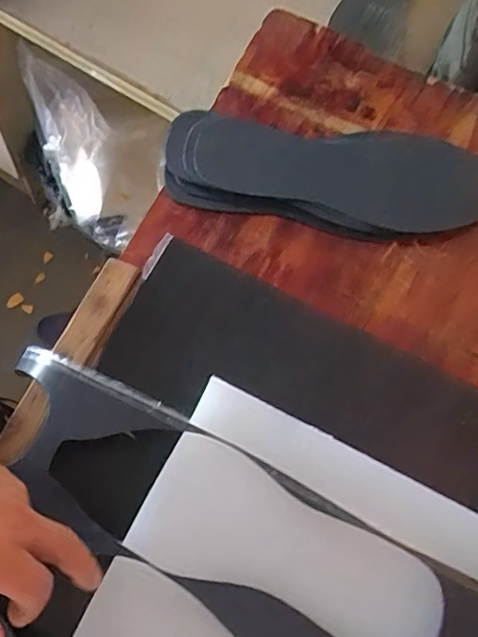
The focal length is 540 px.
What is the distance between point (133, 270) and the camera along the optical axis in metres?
0.507

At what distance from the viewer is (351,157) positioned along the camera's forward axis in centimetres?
58.7

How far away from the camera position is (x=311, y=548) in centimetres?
42.9

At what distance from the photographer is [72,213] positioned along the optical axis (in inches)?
47.15

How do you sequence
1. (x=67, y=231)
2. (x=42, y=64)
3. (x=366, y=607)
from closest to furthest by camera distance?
1. (x=366, y=607)
2. (x=42, y=64)
3. (x=67, y=231)

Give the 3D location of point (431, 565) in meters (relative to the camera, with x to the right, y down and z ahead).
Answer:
(0.150, 0.197, 0.438)

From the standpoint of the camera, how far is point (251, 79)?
0.626m

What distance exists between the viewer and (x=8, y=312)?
1.399m

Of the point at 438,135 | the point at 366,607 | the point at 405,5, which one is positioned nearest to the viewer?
the point at 366,607

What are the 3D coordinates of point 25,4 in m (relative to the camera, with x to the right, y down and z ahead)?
(-0.336, -0.488, 0.851)

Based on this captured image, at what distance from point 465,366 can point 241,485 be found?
9.67 inches

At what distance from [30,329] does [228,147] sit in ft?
3.362

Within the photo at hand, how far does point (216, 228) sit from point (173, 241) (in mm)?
46

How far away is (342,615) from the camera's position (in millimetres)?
409

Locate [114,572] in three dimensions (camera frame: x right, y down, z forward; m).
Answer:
(-0.097, 0.199, 0.404)

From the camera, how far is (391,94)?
0.636 meters

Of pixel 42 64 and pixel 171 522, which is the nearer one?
pixel 171 522

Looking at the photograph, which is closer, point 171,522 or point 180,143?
point 171,522

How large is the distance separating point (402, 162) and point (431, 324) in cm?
17.0

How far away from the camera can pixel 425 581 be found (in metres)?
0.427

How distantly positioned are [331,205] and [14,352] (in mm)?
1095

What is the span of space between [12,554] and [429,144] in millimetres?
547

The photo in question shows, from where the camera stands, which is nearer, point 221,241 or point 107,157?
point 221,241
